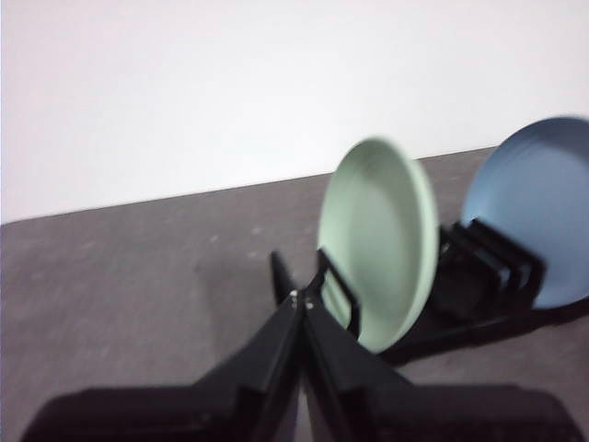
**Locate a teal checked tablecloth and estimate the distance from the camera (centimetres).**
not in view

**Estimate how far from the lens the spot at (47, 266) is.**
approximately 58.3 cm

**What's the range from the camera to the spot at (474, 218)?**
approximately 47.6 cm

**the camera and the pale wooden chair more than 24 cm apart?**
not found

